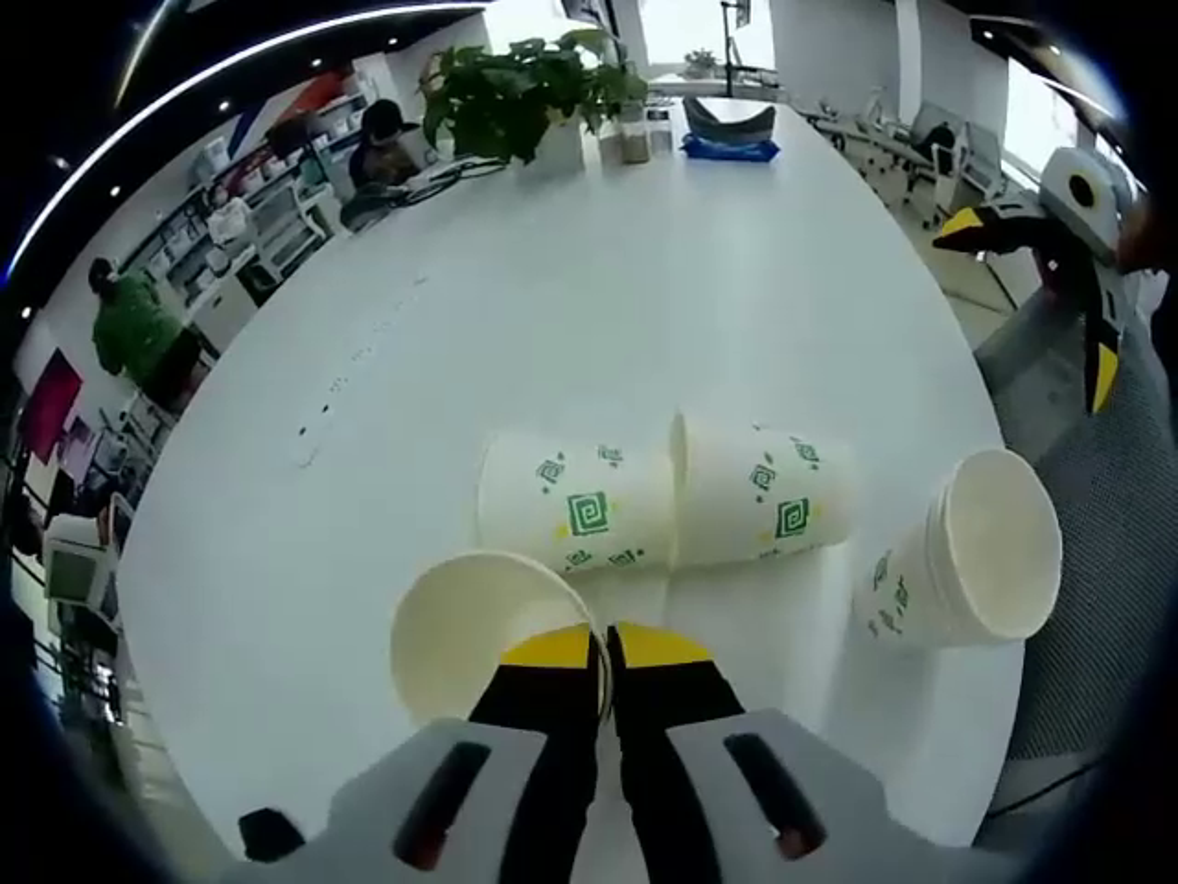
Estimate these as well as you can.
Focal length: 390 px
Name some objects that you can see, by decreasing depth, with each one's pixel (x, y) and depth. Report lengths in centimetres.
- small glass jar: [659, 126]; 55.5 cm
- small glass jar: [610, 131]; 54.2 cm
- small glass jar: [635, 142]; 54.2 cm
- blue plastic package: [694, 146]; 53.1 cm

